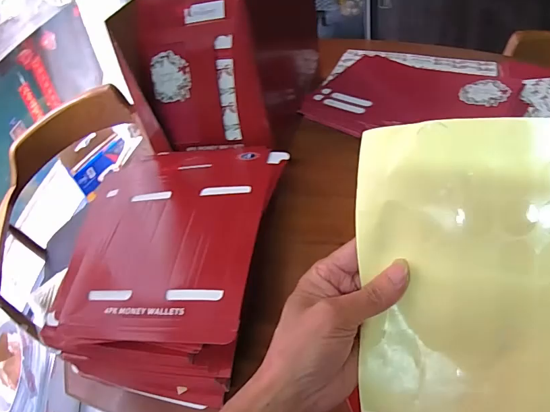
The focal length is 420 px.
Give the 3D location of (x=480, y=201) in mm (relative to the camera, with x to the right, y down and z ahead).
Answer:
(130, -5, 242)

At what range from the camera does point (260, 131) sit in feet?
1.65

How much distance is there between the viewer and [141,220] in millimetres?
445

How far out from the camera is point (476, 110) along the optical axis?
1.561ft

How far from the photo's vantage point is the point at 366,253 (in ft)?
0.93

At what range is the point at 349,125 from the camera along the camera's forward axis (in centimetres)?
54.2

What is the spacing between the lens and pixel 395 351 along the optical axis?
265 mm

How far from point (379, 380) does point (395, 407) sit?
0.074 ft

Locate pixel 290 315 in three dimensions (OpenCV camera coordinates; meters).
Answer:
(0.009, 0.073, 0.275)

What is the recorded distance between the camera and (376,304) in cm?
26.3

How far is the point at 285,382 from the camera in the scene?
251 mm

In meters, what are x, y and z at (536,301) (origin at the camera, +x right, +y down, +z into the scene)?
(0.163, 0.059, 0.219)

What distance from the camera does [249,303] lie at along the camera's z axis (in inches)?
17.04
